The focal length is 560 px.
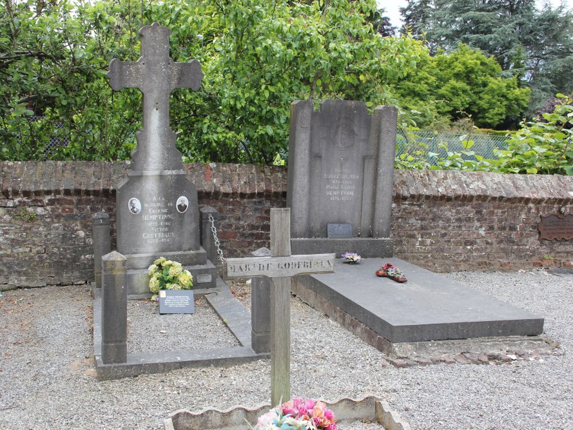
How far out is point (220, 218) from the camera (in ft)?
26.7

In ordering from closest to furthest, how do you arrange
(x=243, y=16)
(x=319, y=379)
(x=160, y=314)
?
(x=319, y=379), (x=160, y=314), (x=243, y=16)

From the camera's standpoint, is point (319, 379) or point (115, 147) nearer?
point (319, 379)

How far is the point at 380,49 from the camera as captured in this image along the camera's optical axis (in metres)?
8.71

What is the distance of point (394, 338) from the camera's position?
511 centimetres

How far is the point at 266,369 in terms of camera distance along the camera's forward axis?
4791 millimetres

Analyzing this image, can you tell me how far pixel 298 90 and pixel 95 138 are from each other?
318 cm

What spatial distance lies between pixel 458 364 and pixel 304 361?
1360 millimetres

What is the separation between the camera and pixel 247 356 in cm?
491

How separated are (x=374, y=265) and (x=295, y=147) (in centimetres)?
190

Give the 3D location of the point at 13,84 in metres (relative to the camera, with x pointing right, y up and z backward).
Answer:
(-3.78, 1.81, -7.77)

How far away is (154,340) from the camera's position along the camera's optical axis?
17.7 feet

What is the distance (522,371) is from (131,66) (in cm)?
554

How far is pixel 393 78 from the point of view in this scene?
9.02 meters

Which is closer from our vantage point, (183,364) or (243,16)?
(183,364)

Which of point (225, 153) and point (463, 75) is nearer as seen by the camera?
point (225, 153)

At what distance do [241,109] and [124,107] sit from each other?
5.73 feet

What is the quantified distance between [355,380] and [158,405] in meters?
1.59

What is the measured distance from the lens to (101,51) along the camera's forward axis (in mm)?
8104

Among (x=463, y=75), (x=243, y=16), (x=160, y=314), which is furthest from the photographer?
(x=463, y=75)

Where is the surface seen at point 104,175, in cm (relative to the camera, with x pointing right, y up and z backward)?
(-245, 54, -753)

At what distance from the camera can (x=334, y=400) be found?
342 centimetres

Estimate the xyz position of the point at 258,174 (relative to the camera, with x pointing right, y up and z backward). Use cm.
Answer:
(-42, 59, -827)
